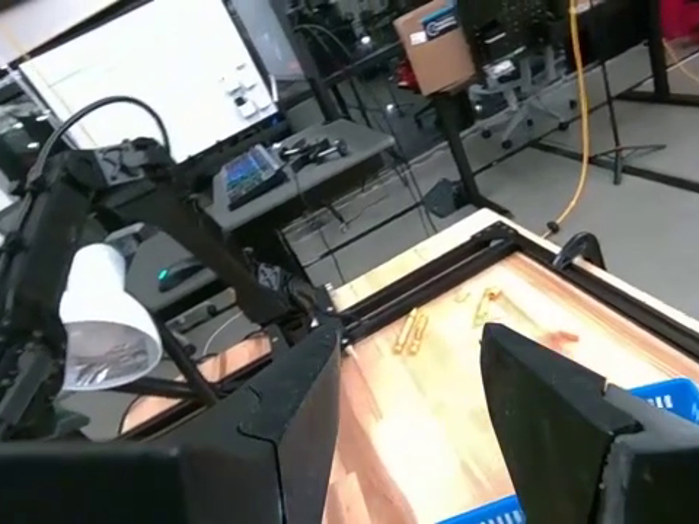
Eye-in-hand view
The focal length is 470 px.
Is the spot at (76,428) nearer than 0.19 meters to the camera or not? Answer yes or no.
No
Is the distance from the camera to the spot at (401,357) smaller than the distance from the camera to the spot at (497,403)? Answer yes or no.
No
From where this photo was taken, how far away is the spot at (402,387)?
0.610 meters
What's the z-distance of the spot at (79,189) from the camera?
0.427 meters
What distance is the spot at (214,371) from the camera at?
0.838 meters
